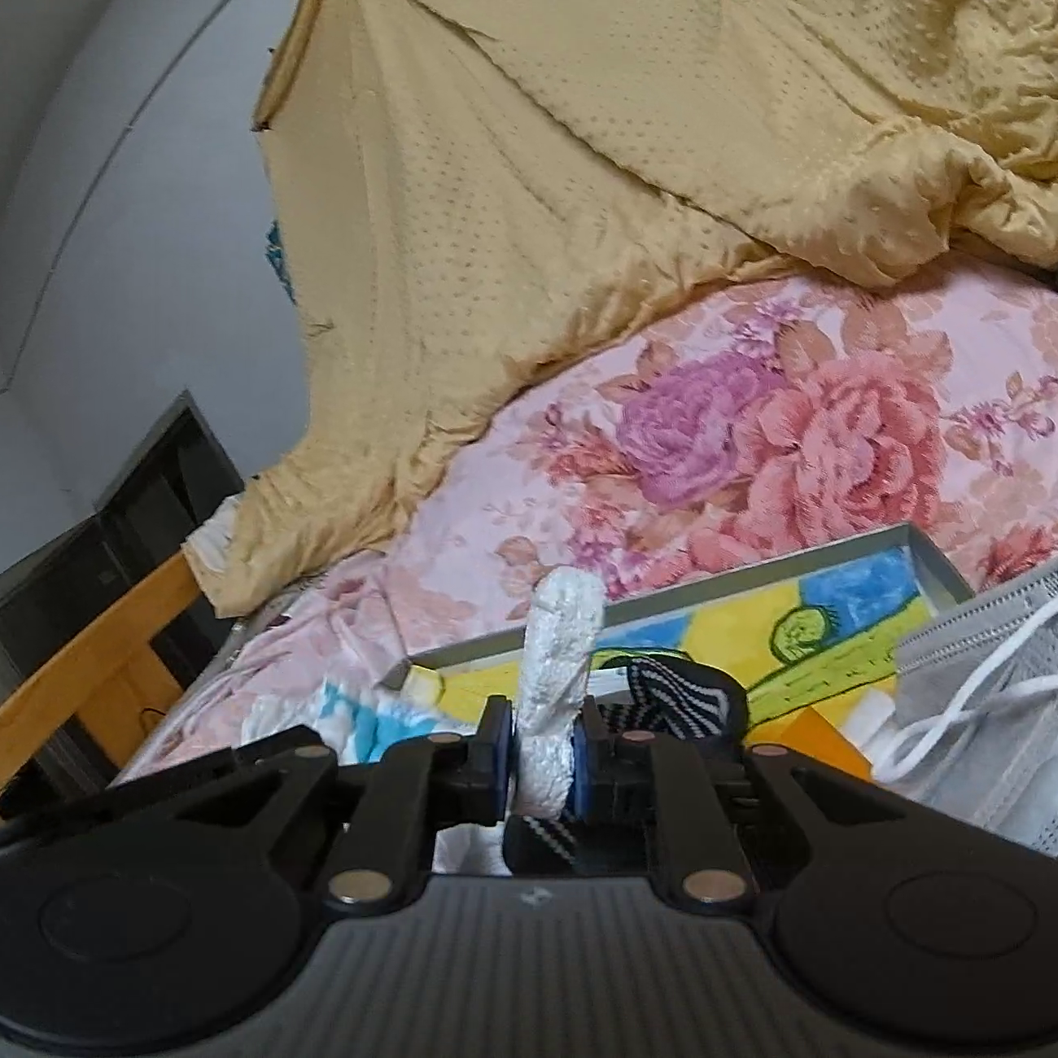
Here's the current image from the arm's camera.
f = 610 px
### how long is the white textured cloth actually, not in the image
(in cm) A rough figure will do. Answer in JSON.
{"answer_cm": 5}

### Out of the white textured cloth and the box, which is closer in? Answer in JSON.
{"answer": "white textured cloth"}

